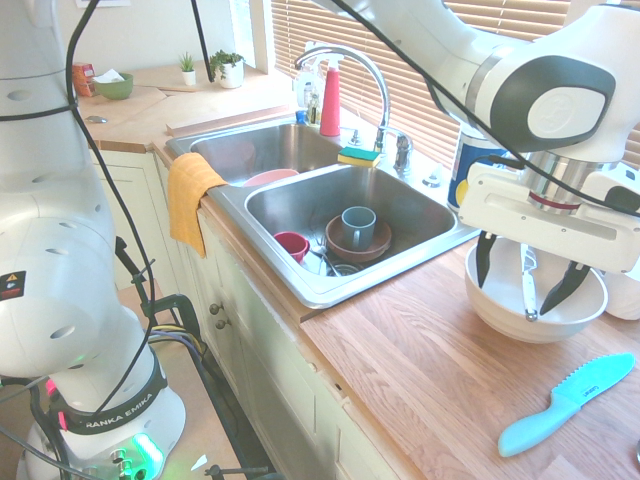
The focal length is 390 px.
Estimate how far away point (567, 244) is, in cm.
45.4
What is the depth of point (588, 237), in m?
0.438
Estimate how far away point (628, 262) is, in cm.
42.5
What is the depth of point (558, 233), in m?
0.455
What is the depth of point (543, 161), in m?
0.415
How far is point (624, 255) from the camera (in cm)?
42.5
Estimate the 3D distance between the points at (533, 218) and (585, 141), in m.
0.110
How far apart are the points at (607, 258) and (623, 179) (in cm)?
9.3
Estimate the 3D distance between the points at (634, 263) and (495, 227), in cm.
14.3
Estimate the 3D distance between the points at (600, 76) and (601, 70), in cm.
0.7
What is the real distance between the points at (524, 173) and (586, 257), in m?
0.119
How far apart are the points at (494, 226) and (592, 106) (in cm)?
18.6
